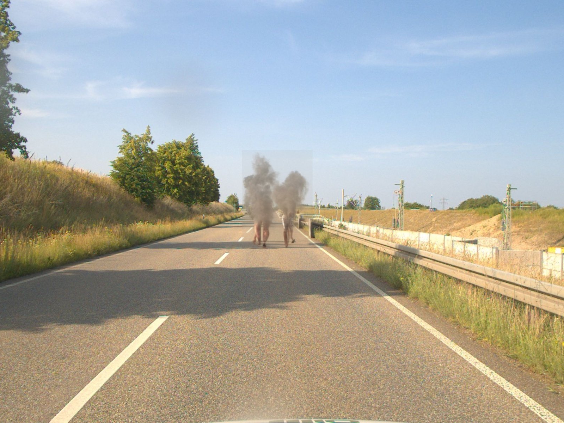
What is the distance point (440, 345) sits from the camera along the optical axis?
6.63 metres

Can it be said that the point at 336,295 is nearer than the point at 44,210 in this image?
Yes

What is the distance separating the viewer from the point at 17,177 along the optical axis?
25.2 m

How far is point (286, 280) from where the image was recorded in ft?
41.1

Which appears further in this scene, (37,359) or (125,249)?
(125,249)

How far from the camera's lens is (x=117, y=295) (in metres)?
10.1

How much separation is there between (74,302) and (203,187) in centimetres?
6835

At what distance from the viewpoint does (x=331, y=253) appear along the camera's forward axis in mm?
21189

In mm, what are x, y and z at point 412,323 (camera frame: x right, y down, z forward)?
(1833, 1494, 7964)

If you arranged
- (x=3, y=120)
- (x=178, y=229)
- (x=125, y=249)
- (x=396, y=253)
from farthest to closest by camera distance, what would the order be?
(x=178, y=229)
(x=125, y=249)
(x=3, y=120)
(x=396, y=253)

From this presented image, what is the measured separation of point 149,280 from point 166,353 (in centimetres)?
625

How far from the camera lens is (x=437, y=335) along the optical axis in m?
7.13

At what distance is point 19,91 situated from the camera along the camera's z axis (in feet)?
69.9

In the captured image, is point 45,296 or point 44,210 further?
point 44,210

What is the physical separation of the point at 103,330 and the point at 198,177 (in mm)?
68056

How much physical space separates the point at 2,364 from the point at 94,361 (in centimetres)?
87

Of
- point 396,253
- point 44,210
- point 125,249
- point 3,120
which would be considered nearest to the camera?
point 396,253

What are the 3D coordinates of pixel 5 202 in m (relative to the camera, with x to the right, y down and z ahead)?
(-9.66, -0.31, 19.94)

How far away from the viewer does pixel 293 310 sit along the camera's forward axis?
8.82 metres

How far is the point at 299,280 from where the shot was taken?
1267 cm

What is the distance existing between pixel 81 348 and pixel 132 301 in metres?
3.20

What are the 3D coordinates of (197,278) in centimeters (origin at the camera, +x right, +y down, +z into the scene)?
(-187, 141, 1260)

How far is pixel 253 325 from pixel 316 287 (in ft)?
13.2
